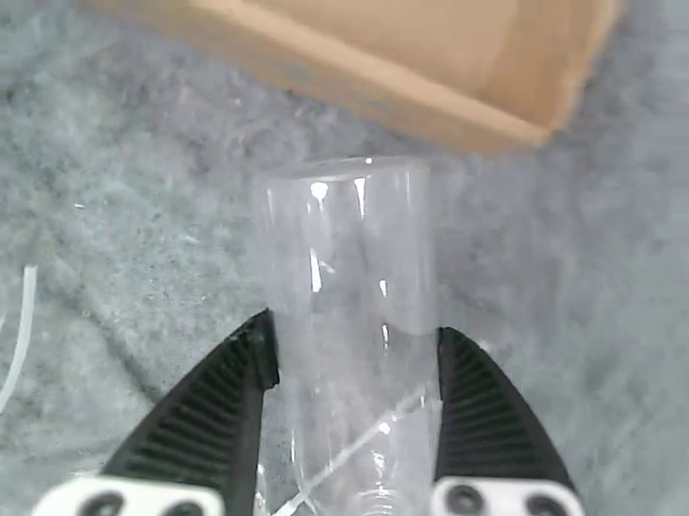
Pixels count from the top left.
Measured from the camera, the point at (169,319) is 17.4 cm away.
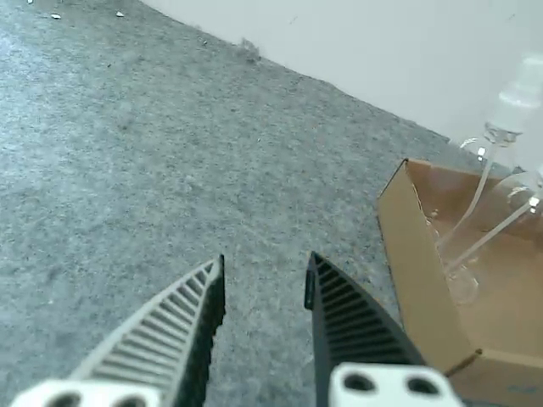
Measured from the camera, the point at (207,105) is 43.3 cm away.
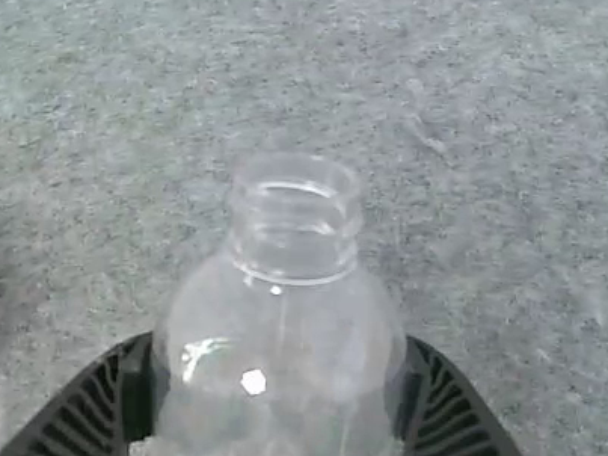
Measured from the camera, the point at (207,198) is 28.4 cm away.
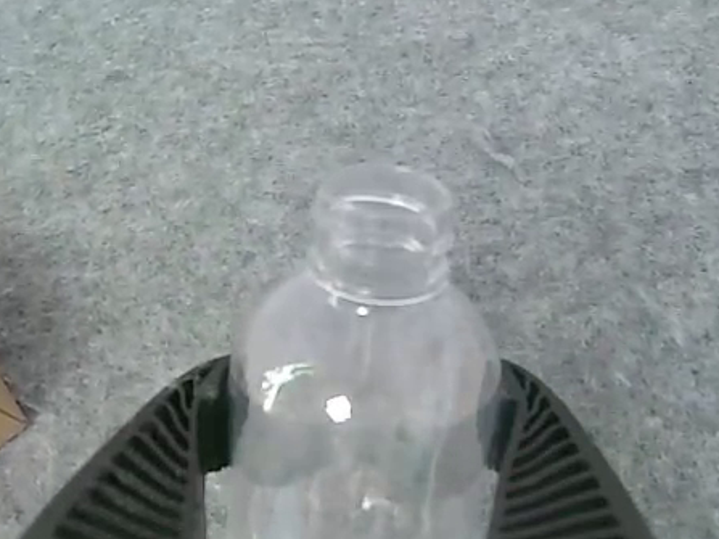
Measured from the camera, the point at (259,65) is 32.4 cm away.
